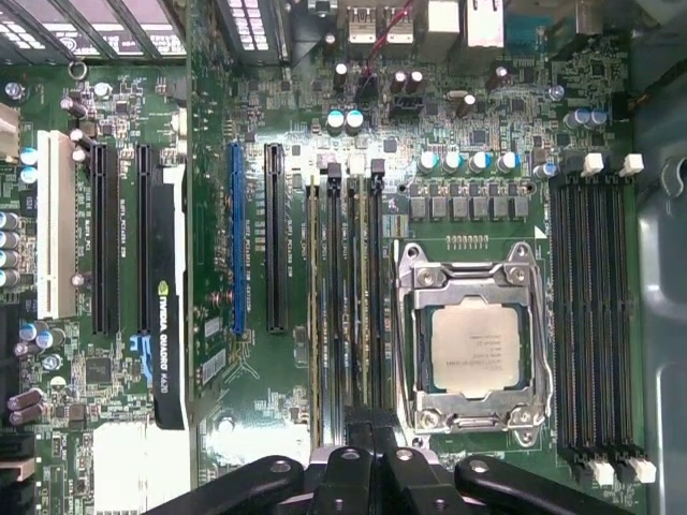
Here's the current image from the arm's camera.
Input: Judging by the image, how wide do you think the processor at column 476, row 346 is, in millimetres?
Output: 44 millimetres.
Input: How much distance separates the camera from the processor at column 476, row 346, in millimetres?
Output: 205 millimetres.
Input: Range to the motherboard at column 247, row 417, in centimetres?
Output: 20.7 centimetres.
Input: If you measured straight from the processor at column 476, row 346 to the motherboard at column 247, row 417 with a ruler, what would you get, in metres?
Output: 0.116 metres.
